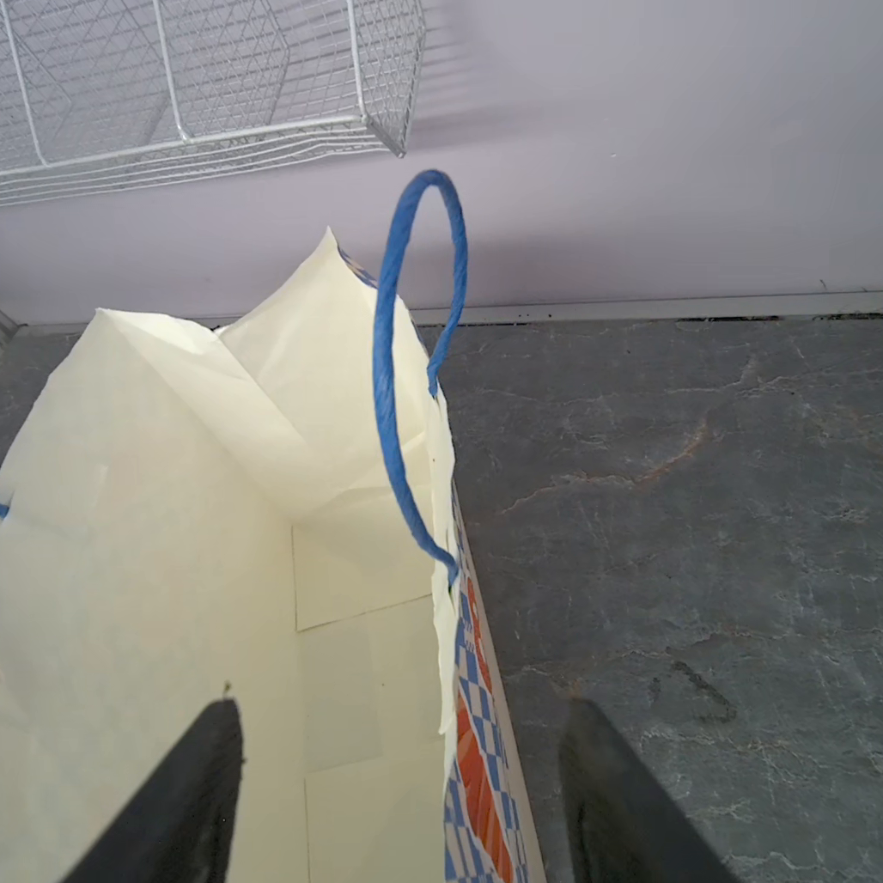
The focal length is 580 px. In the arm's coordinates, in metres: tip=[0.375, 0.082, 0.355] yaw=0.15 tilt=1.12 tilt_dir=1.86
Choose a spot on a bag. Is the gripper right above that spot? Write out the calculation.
Bag: pixel (190, 576)
Going straight down, the gripper lands at: (552, 824)
Gap right in the image ≈ -0.189 m
Gap up in the image ≈ 0.119 m
Image right, in the arm's axes = (cos(yaw), sin(yaw)) = (cos(0.15), sin(0.15)) = (0.989, 0.149)
Image up, in the arm's axes = (-sin(yaw), cos(yaw)) = (-0.149, 0.989)
Move = gap right * image right + gap up * image up = -0.189 * (0.989, 0.149) + 0.119 * (-0.149, 0.989) = (-0.205, 0.090) m
New position = tip + move = (0.375, 0.082) + (-0.205, 0.090) = (0.170, 0.172) m
Length of the move = sqrt((-0.205)^2 + 0.090^2) = 0.224 m
Lined up (within 0.02 m)? 0.224 >= 0.02, so no
